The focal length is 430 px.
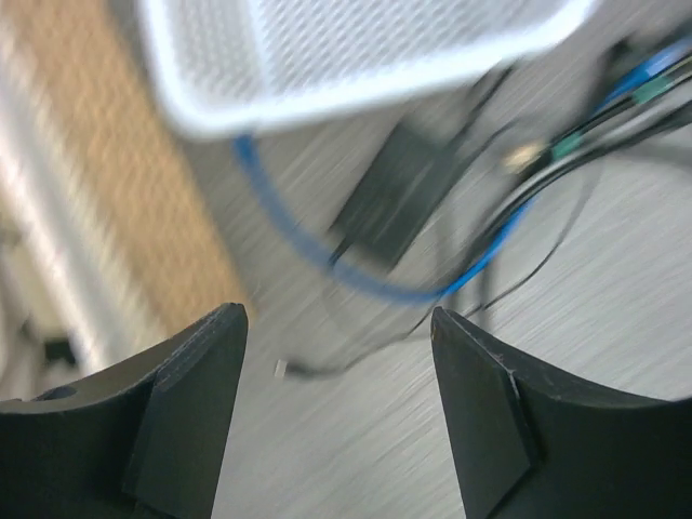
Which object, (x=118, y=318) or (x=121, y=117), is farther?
(x=121, y=117)

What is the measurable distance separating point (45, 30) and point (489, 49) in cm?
29.5

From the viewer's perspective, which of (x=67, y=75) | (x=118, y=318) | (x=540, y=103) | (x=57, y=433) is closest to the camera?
(x=57, y=433)

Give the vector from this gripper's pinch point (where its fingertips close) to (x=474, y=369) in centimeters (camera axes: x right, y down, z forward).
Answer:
(3.4, 0.8, -4.7)

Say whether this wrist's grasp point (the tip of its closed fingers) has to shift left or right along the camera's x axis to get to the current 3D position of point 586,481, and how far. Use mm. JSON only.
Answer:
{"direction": "right", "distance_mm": 37}

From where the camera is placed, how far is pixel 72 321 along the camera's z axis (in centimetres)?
20.9

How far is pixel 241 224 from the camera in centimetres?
37.7

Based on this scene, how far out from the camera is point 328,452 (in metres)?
0.37

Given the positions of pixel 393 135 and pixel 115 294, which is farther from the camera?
pixel 393 135

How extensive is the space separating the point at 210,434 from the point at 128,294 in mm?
160

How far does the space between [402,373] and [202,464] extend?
0.871 feet

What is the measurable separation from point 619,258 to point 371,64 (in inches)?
9.51

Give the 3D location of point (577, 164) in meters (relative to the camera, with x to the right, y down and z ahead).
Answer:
(0.167, -0.070, 0.305)

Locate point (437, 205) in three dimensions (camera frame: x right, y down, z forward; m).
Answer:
(0.069, -0.043, 0.325)

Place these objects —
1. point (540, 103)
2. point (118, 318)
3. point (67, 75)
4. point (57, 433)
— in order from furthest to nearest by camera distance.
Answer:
1. point (540, 103)
2. point (67, 75)
3. point (118, 318)
4. point (57, 433)

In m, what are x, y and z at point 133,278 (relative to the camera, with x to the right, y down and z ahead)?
(-0.127, 0.010, 0.252)

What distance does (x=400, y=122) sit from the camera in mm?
316

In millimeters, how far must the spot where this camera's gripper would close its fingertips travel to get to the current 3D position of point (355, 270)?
208

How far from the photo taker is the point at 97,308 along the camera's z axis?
0.22 metres

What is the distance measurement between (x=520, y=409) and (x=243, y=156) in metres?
0.34

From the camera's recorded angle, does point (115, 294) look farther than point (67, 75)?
No

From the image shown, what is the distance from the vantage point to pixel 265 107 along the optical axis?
26.6 cm

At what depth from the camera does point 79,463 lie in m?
0.06

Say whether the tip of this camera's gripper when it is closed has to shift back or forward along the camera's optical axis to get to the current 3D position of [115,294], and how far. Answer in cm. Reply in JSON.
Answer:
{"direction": "forward", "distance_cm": 8.3}

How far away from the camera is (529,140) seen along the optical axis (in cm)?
32.1

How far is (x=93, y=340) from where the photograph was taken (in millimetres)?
209
